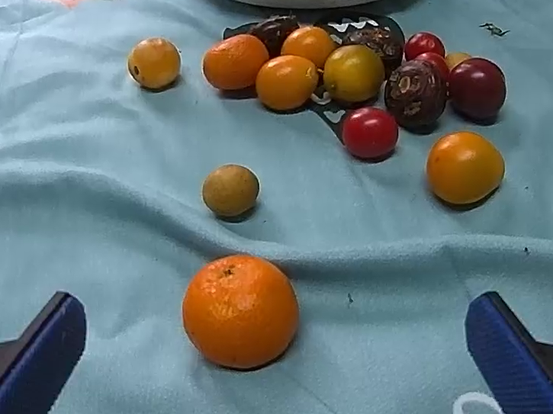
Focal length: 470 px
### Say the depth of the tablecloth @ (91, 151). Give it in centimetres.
28.4

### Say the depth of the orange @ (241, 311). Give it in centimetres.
16.3

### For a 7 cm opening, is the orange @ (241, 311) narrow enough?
yep

